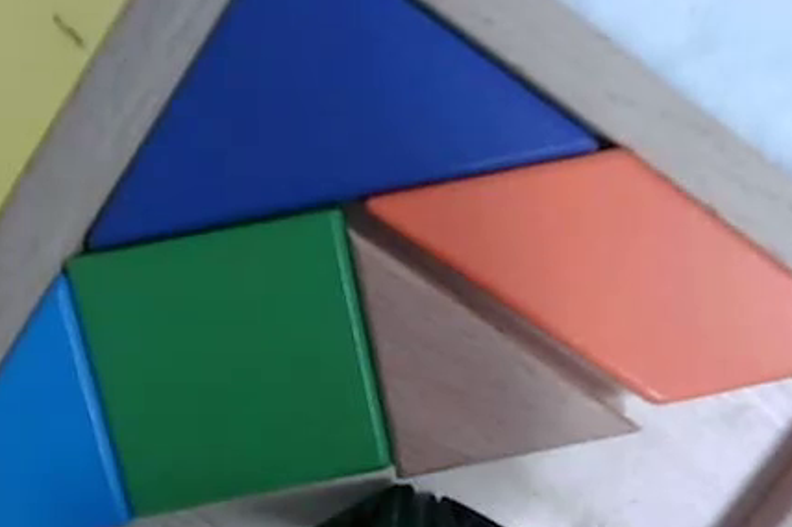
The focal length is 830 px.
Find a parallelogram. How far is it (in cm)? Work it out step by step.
Pixel: (618, 276)
Edges: (577, 355), (686, 196)
Size in the image = sqrt((686 - 577)^2 + (355 - 196)^2) = 193 px
Real size: about 2.6 cm
Distance from the camera = focal length * real size / size in the image = 830 * 2.6 / 193 = 11.2 cm
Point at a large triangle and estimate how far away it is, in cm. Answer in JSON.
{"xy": [324, 110], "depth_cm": 10.7}
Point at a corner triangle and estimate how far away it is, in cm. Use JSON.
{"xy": [12, 461], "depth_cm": 11.1}
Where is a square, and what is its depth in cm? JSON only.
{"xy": [221, 357], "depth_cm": 11.1}
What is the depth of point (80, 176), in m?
0.107
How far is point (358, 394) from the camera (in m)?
0.112
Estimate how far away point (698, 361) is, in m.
0.116
